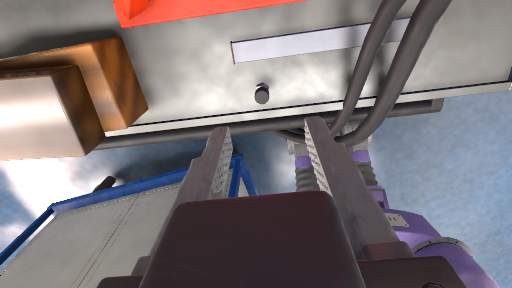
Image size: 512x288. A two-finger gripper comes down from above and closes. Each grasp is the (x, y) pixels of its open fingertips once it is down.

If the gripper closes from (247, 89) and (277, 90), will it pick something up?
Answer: Yes

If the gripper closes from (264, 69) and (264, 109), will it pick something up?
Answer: Yes

